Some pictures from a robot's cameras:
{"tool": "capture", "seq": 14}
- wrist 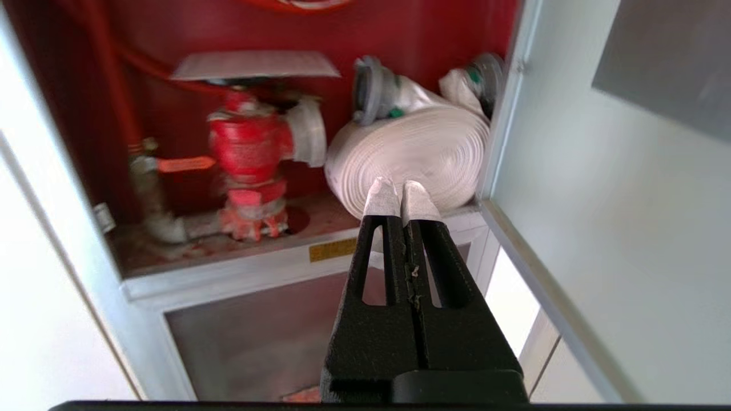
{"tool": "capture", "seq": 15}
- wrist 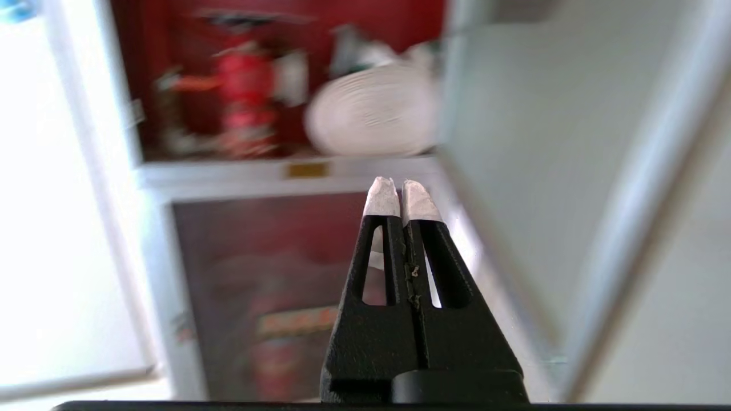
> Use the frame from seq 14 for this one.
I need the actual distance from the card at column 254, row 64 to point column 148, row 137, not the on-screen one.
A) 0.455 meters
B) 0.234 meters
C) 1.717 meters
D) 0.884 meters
B) 0.234 meters
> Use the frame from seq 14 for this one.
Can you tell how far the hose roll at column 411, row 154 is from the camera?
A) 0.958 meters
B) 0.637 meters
B) 0.637 meters
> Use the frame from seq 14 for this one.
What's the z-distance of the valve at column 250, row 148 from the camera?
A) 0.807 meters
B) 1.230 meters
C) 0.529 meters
C) 0.529 meters
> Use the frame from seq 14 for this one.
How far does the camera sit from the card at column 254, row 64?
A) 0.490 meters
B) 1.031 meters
A) 0.490 meters
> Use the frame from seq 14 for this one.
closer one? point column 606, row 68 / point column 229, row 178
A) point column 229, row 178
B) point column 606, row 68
B) point column 606, row 68
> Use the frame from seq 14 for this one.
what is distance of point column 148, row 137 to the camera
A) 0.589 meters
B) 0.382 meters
A) 0.589 meters
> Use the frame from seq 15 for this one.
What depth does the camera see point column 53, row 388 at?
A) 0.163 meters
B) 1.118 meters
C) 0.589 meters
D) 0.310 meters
B) 1.118 meters
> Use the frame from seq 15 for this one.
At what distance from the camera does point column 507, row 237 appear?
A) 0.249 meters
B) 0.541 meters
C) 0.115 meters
B) 0.541 meters
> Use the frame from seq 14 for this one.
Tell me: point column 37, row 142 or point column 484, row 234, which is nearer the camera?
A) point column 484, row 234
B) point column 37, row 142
B) point column 37, row 142
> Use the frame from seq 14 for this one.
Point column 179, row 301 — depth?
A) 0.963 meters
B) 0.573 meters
B) 0.573 meters
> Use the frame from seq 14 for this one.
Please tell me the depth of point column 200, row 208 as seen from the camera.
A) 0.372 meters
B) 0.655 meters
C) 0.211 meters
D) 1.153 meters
B) 0.655 meters
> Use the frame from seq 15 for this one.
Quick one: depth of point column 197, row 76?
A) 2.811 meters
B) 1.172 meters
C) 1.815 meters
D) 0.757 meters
D) 0.757 meters
